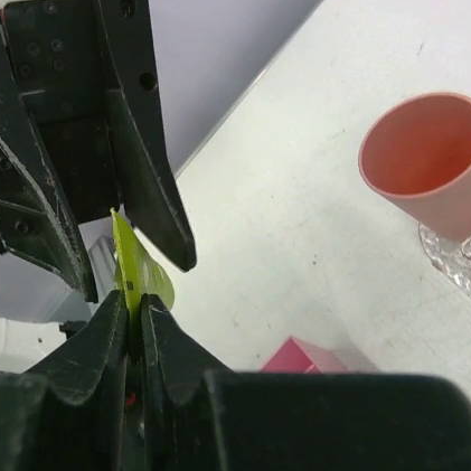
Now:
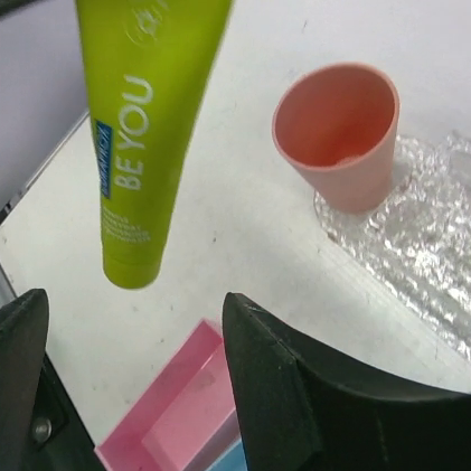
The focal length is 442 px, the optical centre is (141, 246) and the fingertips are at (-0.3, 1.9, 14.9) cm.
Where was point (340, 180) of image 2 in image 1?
[432, 206]
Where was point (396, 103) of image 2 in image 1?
out of view
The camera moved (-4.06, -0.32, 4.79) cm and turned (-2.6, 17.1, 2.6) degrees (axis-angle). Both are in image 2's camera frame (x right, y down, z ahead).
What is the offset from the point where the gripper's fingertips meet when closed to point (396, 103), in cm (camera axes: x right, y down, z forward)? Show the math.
Same point in image 1: out of view, so can't triangulate
Depth ≈ 29.8 cm
Right of the camera ≈ 17.4 cm
Down from the camera ≈ -9.8 cm
Offset = (right, down, depth) - fingertips = (17.4, -9.8, 29.8) - (-0.3, 1.9, 14.9) = (17.7, -11.7, 14.9) cm
Between the fingers? no
